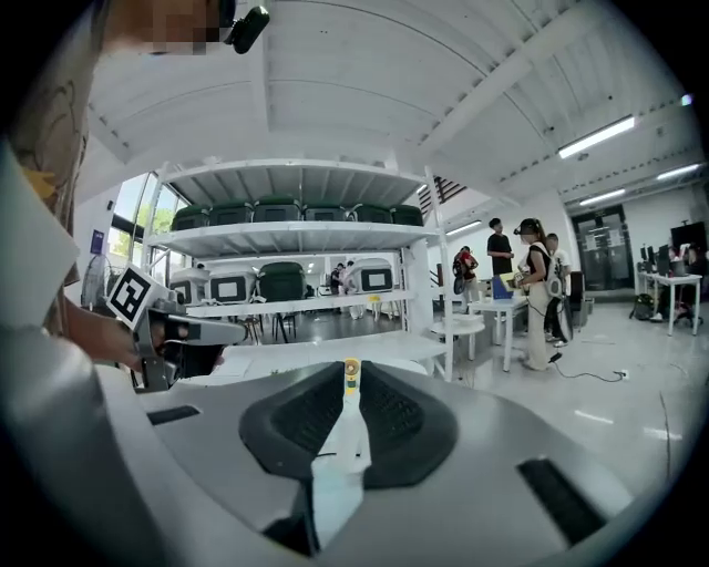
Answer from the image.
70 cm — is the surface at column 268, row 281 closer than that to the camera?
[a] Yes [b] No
b
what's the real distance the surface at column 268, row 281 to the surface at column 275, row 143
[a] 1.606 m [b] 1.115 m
a
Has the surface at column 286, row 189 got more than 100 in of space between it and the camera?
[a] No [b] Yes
a
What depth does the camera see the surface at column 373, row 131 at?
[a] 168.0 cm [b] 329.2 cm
a
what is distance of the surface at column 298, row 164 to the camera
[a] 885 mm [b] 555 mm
a
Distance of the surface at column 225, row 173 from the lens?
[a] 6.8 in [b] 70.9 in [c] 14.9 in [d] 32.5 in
d
